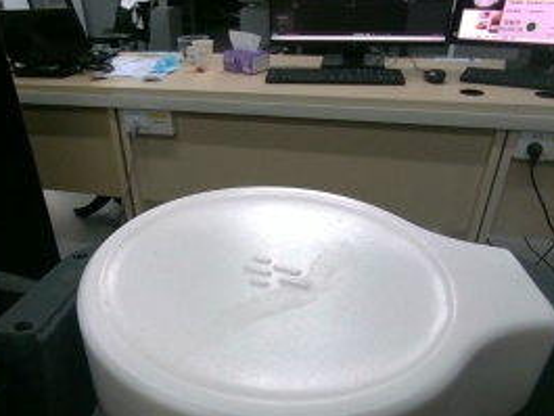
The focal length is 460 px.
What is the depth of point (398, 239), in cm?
8.2
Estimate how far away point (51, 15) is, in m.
1.644
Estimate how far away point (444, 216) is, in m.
1.427
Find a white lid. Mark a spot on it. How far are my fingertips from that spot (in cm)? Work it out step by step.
Where the fingertips would meet: pixel (284, 261), depth ≈ 11.2 cm
White lid: pixel (268, 295), depth ≈ 7.0 cm
Forward = object depth - fingertip depth = 7.0 - 11.2 = -4.2 cm
Right of the fingertips ≈ -0.6 cm
Down from the fingertips ≈ 0.3 cm
Total distance = sqrt(forward^2 + right^2 + down^2) = sqrt((-4.2)^2 + (-0.6)^2 + 0.3^2) = 4.3 cm
